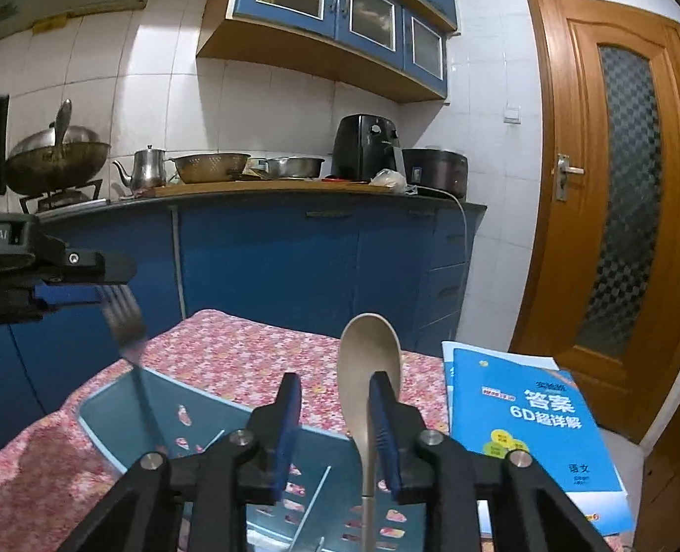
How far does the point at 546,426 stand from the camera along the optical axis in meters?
0.24

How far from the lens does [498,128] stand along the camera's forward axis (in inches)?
44.61

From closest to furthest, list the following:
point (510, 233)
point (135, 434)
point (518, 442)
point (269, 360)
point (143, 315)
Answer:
point (135, 434)
point (518, 442)
point (269, 360)
point (143, 315)
point (510, 233)

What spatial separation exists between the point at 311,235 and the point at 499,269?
97.2 centimetres

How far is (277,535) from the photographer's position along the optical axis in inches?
5.86

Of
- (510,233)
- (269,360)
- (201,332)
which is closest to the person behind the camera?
(269,360)

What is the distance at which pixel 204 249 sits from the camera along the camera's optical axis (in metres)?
0.55

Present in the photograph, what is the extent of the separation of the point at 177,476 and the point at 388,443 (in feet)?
0.20

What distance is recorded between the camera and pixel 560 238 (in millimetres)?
931

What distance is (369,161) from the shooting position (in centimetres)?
102.1

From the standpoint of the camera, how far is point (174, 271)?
51.8 cm

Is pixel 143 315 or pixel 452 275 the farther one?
pixel 452 275

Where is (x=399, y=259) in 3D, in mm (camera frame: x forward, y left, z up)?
(967, -192, 54)

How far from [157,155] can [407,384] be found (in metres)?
0.91

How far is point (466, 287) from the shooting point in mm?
1398

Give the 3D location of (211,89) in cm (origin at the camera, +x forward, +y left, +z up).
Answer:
(87.2, 45.1, 68.4)

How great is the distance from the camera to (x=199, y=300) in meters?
0.57

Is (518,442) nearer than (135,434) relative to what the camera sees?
No

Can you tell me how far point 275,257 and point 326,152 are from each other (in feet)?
2.63

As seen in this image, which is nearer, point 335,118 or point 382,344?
point 382,344

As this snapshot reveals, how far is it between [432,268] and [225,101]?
1.00 meters

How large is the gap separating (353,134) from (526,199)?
778mm

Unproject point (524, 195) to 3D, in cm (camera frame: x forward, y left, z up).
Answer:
(111.4, -80.0, 36.8)
